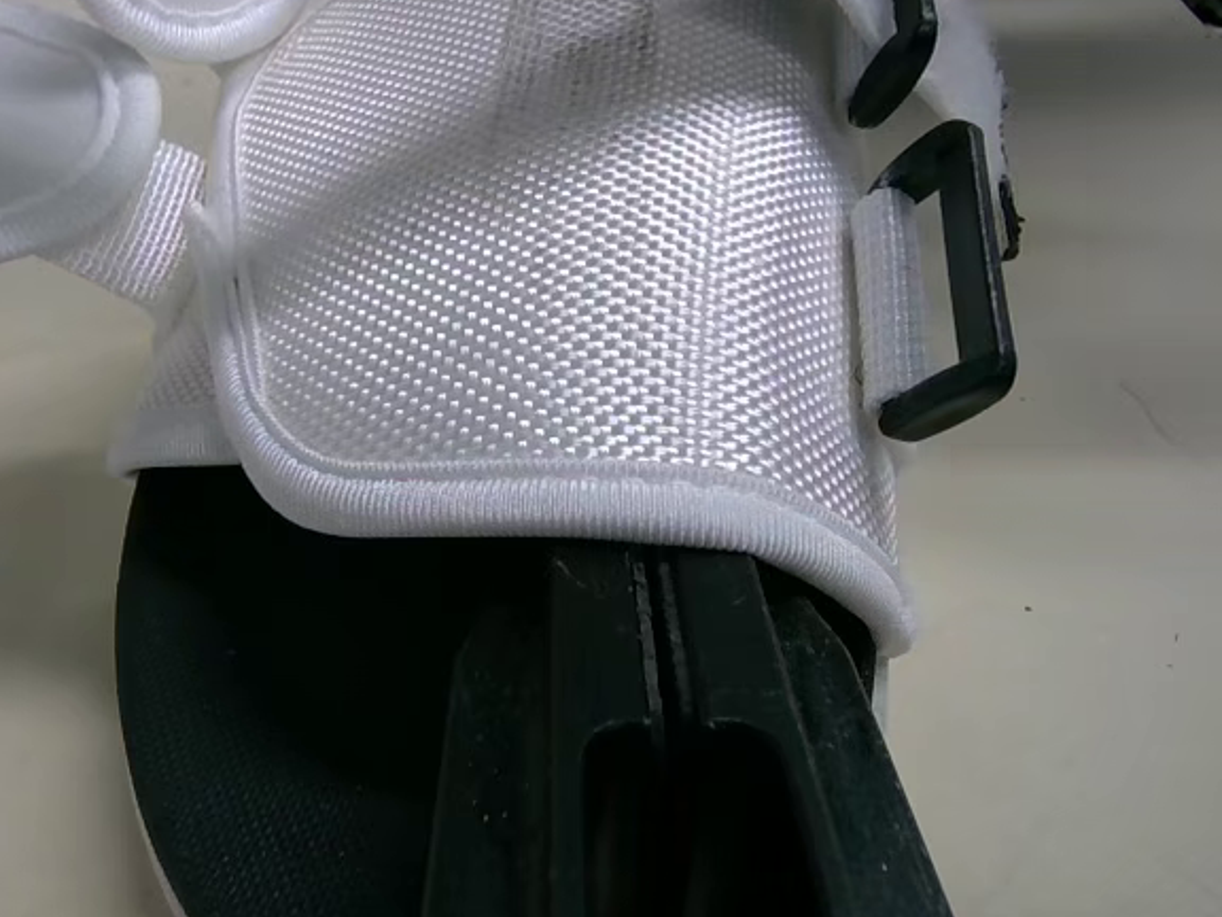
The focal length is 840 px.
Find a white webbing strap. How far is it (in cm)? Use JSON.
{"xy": [130, 260], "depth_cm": 12.3}
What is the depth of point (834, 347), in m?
0.09
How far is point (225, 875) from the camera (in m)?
0.09
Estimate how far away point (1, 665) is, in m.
0.12
